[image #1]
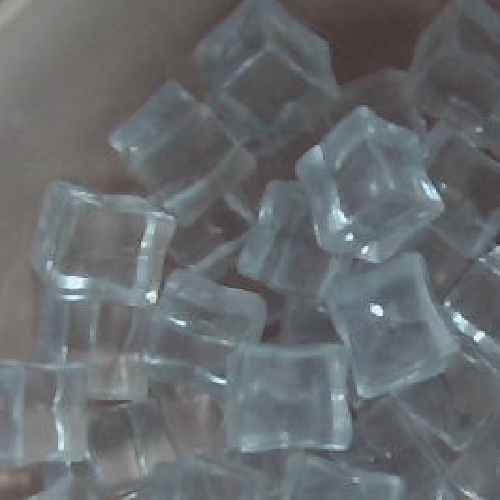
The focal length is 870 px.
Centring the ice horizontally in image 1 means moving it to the left.
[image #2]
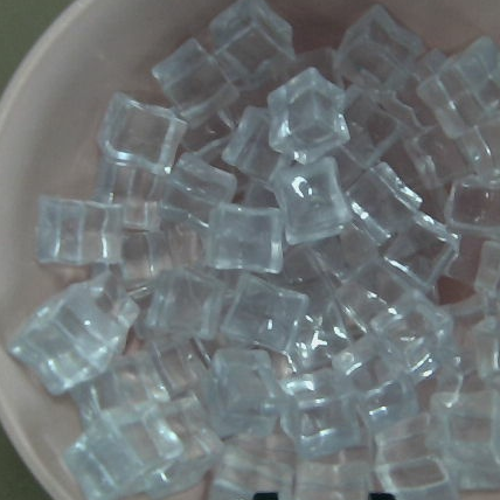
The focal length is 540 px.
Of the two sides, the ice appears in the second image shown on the left.
